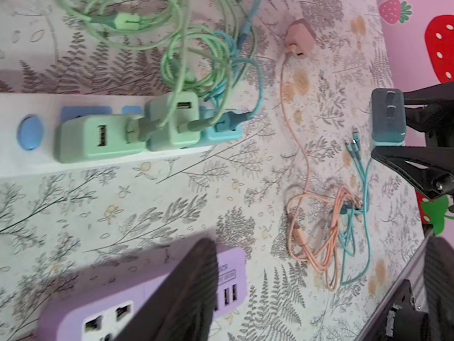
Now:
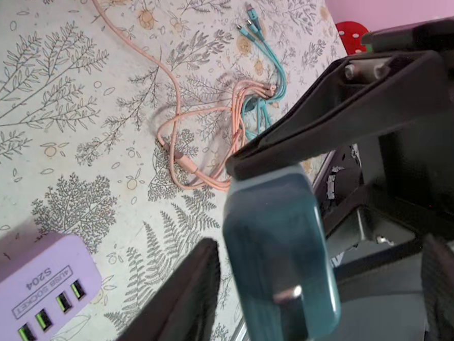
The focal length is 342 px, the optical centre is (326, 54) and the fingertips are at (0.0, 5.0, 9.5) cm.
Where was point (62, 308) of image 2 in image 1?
[224, 301]
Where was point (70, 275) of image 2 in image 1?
[233, 278]
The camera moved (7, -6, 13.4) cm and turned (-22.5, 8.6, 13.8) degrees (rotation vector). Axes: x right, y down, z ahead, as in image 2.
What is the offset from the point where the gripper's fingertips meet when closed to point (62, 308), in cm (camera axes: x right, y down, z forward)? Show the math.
Same point in image 1: (224, 301)
Lens distortion: small
With the camera's turn undone = (224, 301) rotated by (22.5, -8.6, -13.8) degrees = (229, 161)
Shift in x = 229 - 62 = 167 px
Pixels from centre = 229 - 326 = -97 px
Depth = (focal length * move right - pixels from centre * move ahead) / shift = (342 * 7 - (-97) * 13.4) / 167 = (2394 - (-1299.8)) / 167 = 3693.8 / 167 = 22.1 cm
Right of the camera: about -17.0 cm
Down from the camera: about 15.4 cm
From the fingertips = (right, down, depth) - fingertips = (-17.0, 15.4, 22.1) - (0.0, 5.0, 9.5) = (-17.0, 10.4, 12.6) cm
Between the fingers? no
